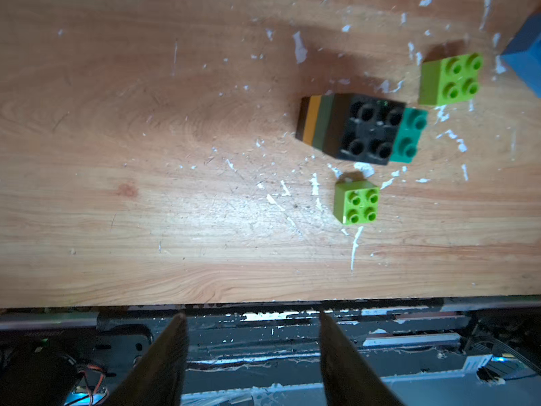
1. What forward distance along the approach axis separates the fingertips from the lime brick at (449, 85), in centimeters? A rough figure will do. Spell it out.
thirteen centimetres
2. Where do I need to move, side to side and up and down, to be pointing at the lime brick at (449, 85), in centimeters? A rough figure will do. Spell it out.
fifteen centimetres right, eight centimetres up
